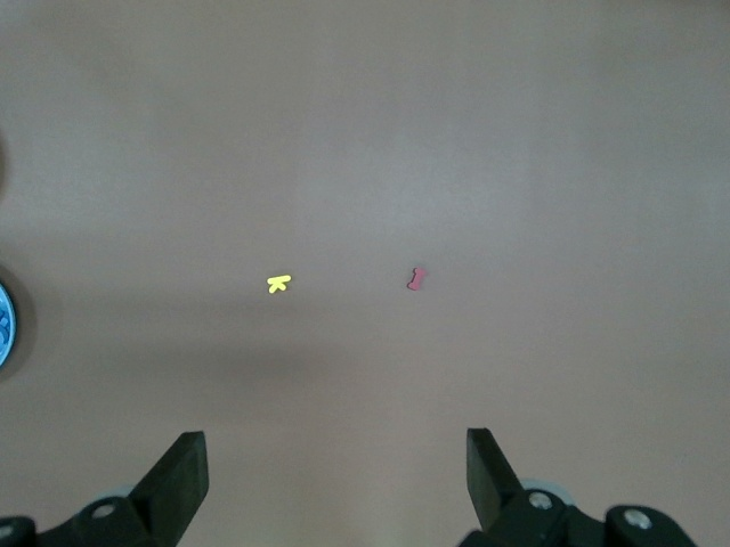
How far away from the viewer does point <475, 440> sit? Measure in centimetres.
15 cm, roughly.

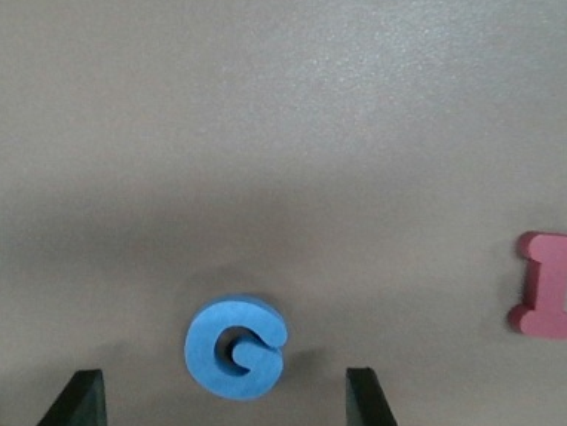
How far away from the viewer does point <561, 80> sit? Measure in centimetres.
17 cm, roughly.

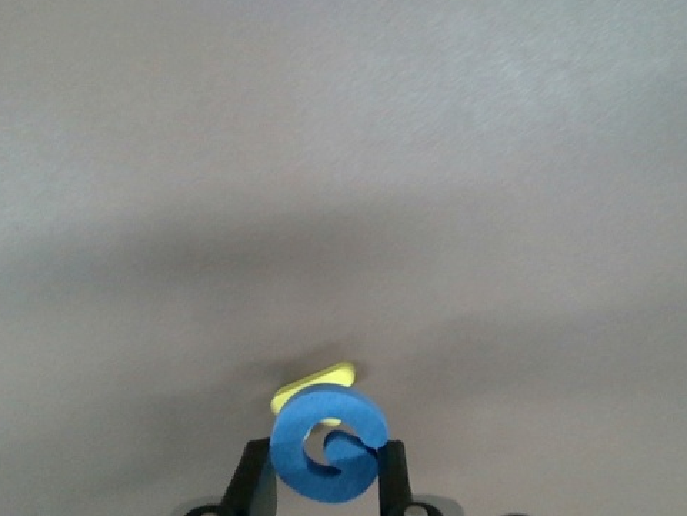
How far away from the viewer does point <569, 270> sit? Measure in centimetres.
21 cm, roughly.

